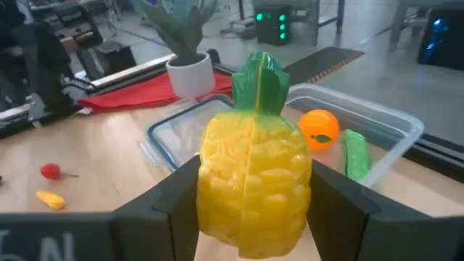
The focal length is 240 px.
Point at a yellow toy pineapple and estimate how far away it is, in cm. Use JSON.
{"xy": [253, 180], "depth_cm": 7.8}
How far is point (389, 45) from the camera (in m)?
2.74
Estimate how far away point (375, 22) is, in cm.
352.2
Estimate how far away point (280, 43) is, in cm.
336.5
